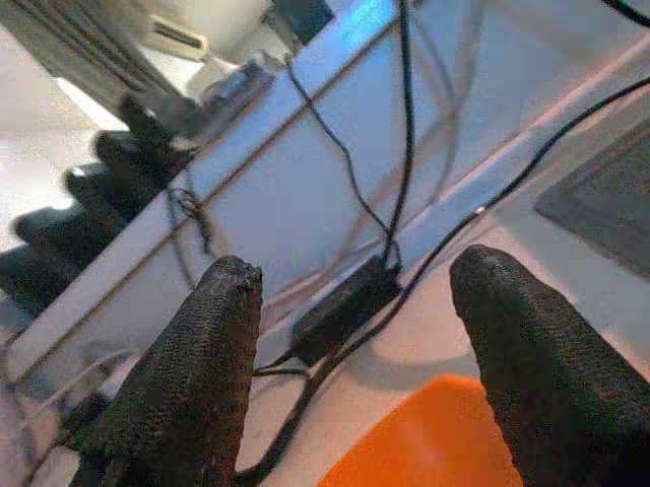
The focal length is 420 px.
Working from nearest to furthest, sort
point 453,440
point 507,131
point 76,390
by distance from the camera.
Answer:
point 453,440
point 507,131
point 76,390

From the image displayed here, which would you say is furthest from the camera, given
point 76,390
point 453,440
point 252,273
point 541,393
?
point 76,390

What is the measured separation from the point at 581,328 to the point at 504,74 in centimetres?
38.2

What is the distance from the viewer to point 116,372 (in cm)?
45.6

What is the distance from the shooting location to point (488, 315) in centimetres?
8.7

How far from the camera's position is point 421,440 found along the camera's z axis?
16.9 cm

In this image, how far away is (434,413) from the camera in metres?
0.172

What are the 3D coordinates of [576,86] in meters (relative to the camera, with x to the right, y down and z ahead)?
(0.240, -0.153, 0.391)

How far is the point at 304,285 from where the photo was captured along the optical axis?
0.468 m

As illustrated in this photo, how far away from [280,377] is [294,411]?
93 millimetres

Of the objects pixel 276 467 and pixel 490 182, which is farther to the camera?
pixel 490 182

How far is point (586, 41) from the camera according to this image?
14.64 inches

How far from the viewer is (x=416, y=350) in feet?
1.077

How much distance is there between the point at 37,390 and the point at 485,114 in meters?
0.668

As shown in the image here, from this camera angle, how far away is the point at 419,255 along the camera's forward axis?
43.9 cm

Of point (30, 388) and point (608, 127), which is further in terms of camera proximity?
point (30, 388)

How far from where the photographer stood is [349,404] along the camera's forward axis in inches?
13.19

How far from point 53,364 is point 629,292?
25.51 inches

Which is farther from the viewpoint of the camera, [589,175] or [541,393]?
[589,175]

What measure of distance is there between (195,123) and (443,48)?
0.775 ft

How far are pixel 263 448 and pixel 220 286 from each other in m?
0.334

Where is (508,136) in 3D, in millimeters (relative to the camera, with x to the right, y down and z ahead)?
(183, -110, 412)

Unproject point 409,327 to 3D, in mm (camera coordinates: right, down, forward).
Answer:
(73, 72, 362)
